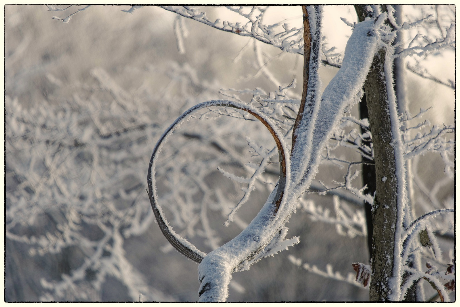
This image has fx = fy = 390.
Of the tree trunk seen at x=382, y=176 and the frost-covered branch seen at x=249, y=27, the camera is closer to the tree trunk.
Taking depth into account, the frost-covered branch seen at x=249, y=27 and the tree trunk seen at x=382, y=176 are 39.4 cm apart.
